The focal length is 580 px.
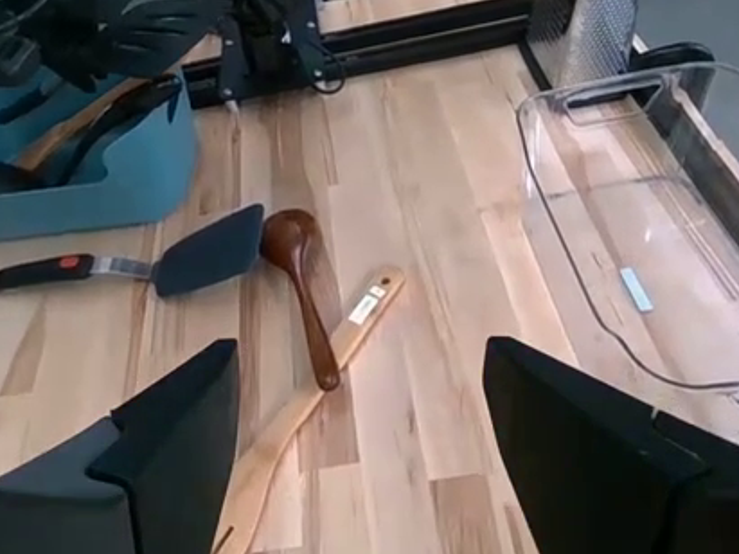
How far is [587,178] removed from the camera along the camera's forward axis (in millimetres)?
552

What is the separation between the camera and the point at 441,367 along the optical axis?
1.486ft

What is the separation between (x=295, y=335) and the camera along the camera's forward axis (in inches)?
18.99

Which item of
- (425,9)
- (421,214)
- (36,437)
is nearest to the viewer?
(36,437)

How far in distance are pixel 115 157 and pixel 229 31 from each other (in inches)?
12.47

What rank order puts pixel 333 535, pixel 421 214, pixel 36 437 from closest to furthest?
pixel 333 535 → pixel 36 437 → pixel 421 214

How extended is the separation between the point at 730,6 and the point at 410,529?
250.6 cm

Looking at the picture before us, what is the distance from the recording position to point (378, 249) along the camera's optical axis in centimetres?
53.0

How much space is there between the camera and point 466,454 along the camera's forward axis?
412 mm

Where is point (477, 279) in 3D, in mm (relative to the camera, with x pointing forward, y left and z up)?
(498, -88, -2)

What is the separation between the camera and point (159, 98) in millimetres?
483

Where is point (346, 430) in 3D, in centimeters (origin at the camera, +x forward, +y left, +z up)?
(42.9, 1.8, -11.2)

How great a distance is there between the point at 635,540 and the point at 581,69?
23.34 inches

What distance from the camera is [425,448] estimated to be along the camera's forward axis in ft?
1.368

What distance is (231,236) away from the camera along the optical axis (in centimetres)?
50.2

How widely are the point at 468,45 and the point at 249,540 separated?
0.577 metres

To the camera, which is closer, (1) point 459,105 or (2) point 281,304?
(2) point 281,304

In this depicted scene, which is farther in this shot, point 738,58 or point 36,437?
point 738,58

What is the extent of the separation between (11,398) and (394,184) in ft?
1.301

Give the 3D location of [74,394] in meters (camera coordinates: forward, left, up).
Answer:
(0.467, 0.246, -0.098)

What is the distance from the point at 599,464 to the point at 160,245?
54.2 cm

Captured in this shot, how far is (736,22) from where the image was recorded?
2147 millimetres

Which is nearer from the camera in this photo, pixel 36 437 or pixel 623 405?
pixel 623 405
